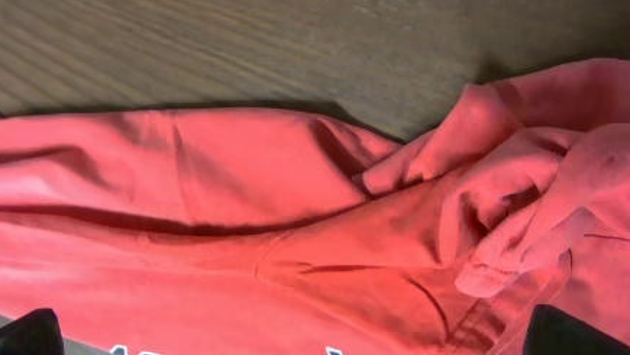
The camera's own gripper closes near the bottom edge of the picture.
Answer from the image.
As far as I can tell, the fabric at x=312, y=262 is 25.6 cm from the camera.
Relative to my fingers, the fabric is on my right.
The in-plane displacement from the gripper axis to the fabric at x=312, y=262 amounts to 1.1 cm right and 7.9 cm down.
